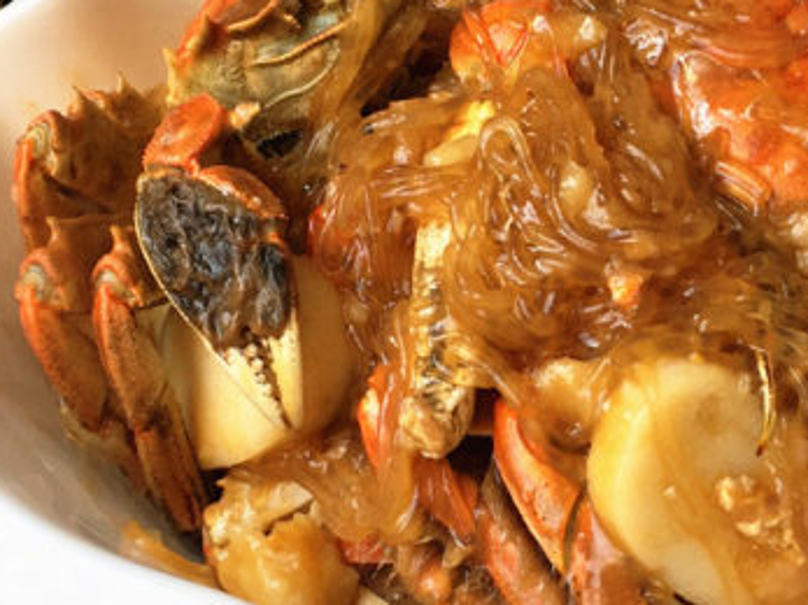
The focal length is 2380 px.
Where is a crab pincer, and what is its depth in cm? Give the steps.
Pixel: (222, 254)
Opposite edges: (168, 112), (292, 429)
Size in the image = sqrt((292 - 168)^2 + (429 - 112)^2) = 340 px
True size ≈ 5.8 cm
Depth = focal length * true size / size in the image = 2380 * 5.8 / 340 = 40.6 cm
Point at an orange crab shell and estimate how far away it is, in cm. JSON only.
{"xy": [804, 91], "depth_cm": 41.1}
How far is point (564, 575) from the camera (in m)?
0.406
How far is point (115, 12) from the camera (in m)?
0.481
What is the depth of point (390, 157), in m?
0.423
